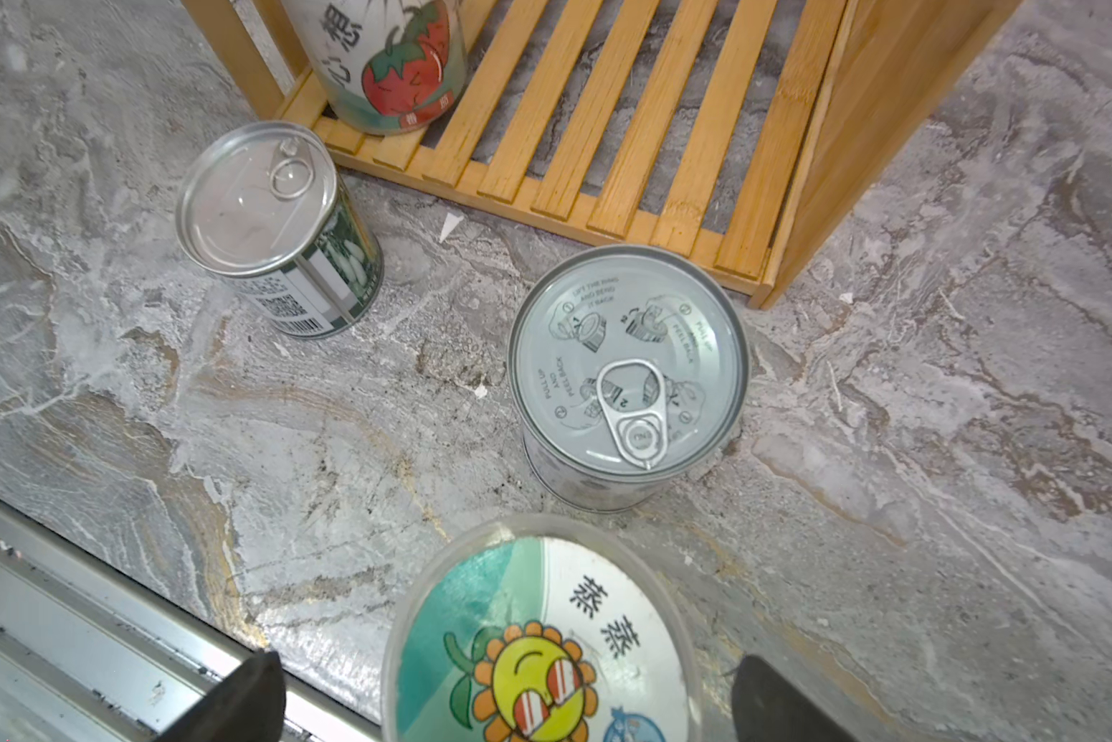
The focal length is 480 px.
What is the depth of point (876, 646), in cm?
19.4
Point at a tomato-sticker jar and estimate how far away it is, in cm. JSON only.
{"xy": [378, 31], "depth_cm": 21.6}
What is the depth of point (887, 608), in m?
0.20
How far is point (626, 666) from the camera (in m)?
0.12
